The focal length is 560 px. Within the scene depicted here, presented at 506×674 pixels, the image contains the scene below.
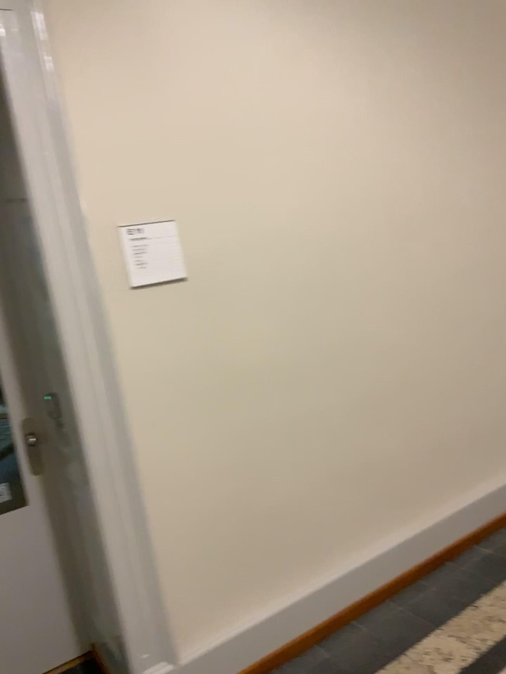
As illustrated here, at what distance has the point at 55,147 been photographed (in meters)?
1.76

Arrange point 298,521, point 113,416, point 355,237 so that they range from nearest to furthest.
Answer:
point 113,416
point 298,521
point 355,237

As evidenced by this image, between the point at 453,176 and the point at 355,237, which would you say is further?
the point at 453,176

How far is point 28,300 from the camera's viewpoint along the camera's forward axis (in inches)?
89.9

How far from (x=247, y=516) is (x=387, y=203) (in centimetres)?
148

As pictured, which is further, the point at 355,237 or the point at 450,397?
the point at 450,397

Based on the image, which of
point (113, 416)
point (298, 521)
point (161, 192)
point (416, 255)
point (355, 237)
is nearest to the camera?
point (113, 416)

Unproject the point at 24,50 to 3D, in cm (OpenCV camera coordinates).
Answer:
(-71, -87, 174)

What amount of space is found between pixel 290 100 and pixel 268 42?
0.23 m

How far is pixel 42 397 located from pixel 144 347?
2.26ft

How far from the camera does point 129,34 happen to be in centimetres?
190

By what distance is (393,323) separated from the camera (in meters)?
2.53

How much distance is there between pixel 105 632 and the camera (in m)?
2.37

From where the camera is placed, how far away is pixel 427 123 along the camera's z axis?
266 cm

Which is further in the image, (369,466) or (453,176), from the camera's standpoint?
(453,176)

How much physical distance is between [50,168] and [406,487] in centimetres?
199

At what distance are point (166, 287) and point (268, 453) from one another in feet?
2.51

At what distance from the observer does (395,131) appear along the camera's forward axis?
2.56 metres

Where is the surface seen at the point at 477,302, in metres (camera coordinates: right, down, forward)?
(1.14, -0.14, 2.84)

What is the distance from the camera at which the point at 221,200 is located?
2.09 m

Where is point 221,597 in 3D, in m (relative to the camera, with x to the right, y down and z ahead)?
(-0.11, 1.00, 2.08)

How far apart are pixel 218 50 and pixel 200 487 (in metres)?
1.62

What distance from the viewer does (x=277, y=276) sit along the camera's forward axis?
2217mm
